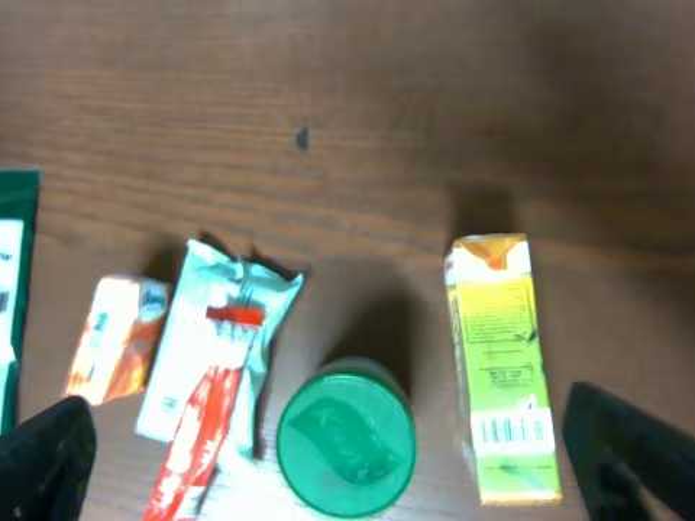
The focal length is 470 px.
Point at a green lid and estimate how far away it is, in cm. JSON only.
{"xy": [346, 443], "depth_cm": 21.2}
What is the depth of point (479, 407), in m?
0.235
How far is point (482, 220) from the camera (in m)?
0.299
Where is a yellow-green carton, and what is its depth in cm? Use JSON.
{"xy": [495, 361], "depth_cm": 23.6}
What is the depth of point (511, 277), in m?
0.241
